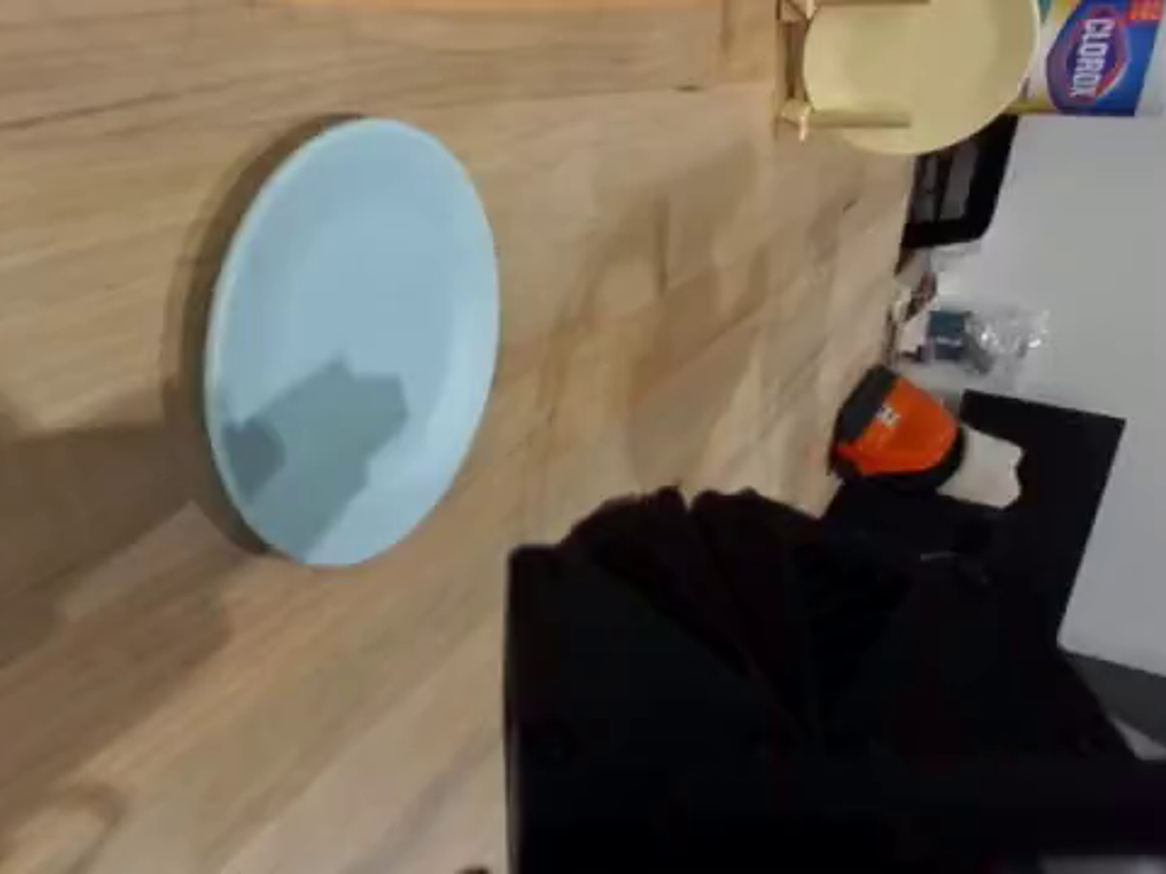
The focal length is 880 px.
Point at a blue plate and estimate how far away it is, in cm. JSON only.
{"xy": [353, 343], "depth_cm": 22.8}
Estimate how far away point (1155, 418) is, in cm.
202.7
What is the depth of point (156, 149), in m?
0.172
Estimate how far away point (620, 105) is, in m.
0.340
